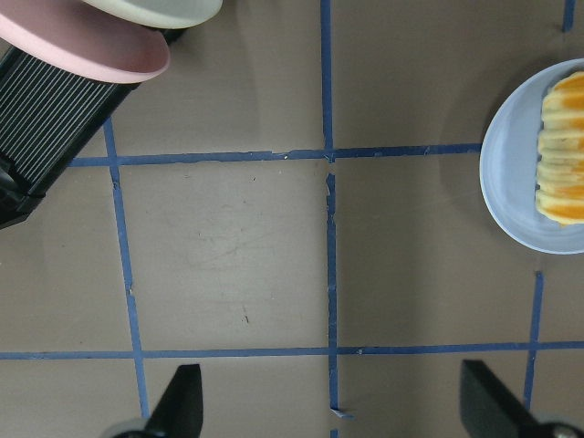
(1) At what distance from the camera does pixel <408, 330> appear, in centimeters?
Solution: 50.9cm
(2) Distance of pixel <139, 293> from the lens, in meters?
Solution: 0.507m
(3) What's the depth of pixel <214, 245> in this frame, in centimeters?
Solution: 49.1cm
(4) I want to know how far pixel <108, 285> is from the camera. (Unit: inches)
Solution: 19.9in
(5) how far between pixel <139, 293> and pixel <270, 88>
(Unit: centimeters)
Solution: 28.4cm
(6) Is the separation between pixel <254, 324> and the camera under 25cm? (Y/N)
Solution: N
